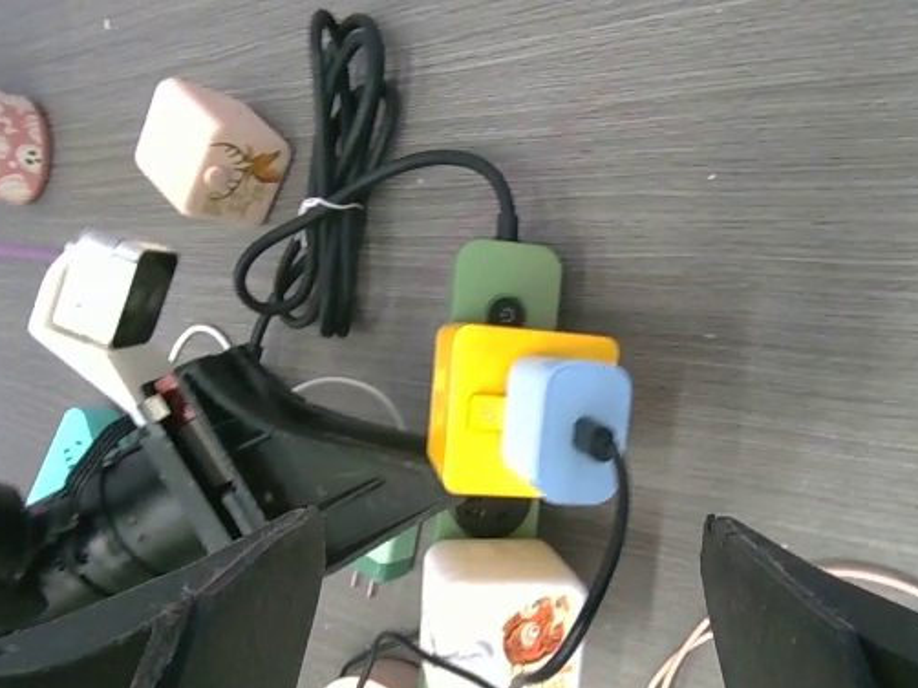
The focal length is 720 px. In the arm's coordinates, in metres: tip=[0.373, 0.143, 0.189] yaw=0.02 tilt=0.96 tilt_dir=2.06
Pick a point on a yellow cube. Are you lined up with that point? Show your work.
Yellow cube: pixel (474, 352)
Going straight down, the gripper lands at: (637, 490)
Error right in the image: about -0.063 m
Error up in the image: about 0.041 m
Image right, in the arm's axes = (cos(yaw), sin(yaw)) = (cos(0.02), sin(0.02)) = (1.000, 0.020)
Image up, in the arm's axes = (-sin(yaw), cos(yaw)) = (-0.020, 1.000)
Move = error right * image right + error up * image up = -0.063 * (1.000, 0.020) + 0.041 * (-0.020, 1.000) = (-0.064, 0.040) m
Target = tip + move = (0.373, 0.143) + (-0.064, 0.040) = (0.309, 0.183) m
Distance to move = sqrt((-0.064)^2 + 0.040^2) = 0.075 m
Lined up (within 0.02 m)? 0.075 >= 0.02, so no
